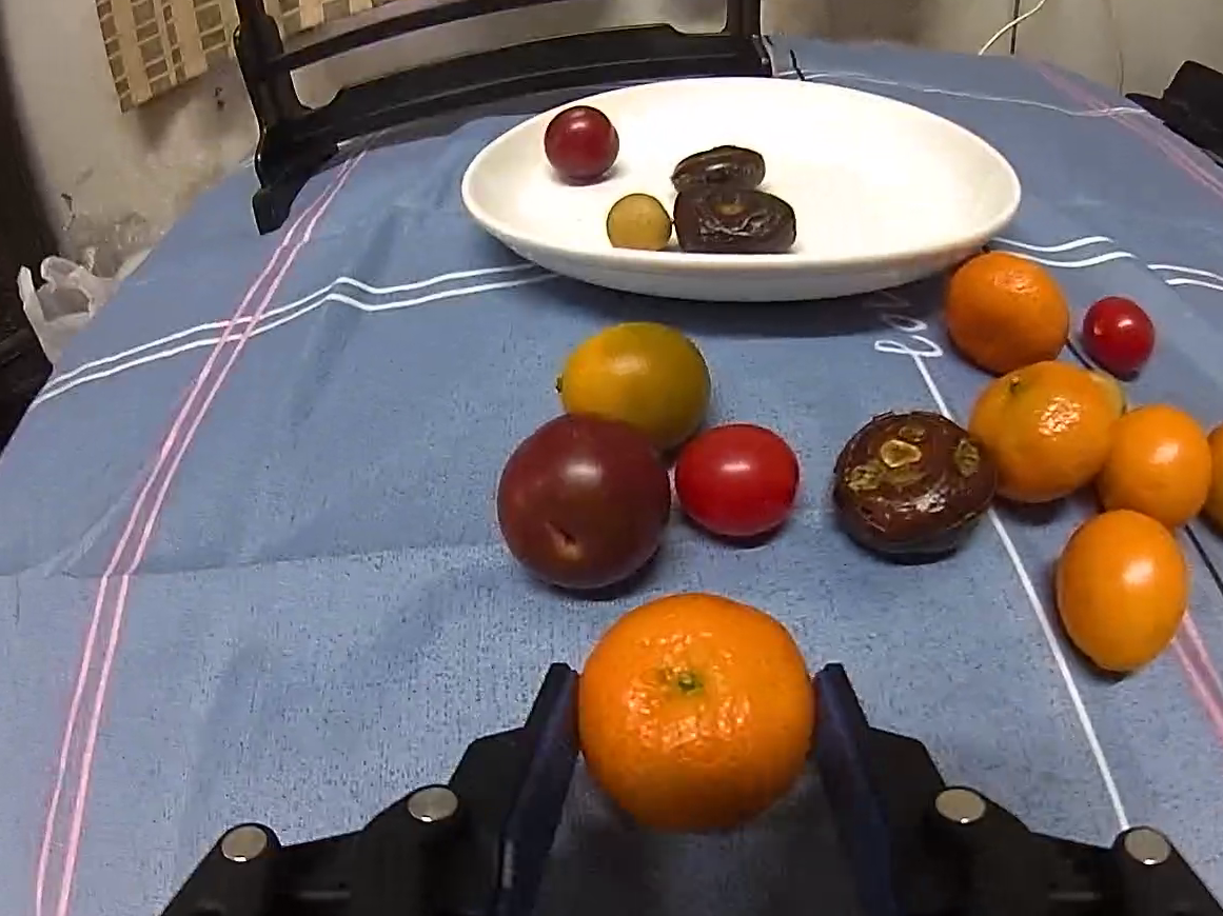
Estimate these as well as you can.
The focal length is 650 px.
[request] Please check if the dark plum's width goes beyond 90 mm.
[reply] no
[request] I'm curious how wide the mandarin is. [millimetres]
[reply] 41 mm
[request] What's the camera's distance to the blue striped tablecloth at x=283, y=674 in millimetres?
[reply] 143 mm
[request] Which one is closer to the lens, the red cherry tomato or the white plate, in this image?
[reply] the red cherry tomato
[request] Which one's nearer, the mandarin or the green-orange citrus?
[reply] the mandarin
